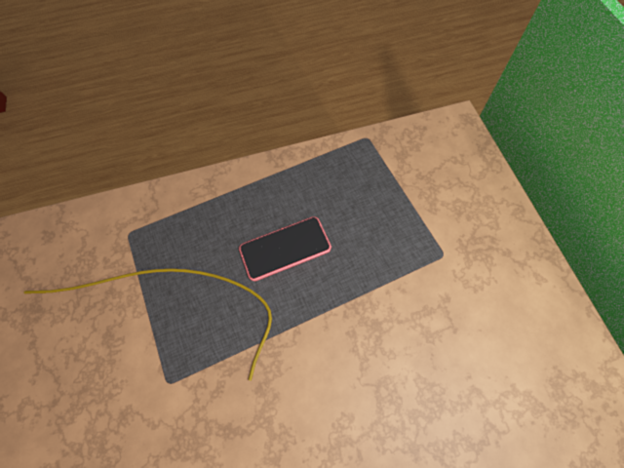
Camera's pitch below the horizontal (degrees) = 66
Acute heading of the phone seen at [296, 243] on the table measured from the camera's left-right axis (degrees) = 22
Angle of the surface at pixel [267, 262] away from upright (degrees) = 90
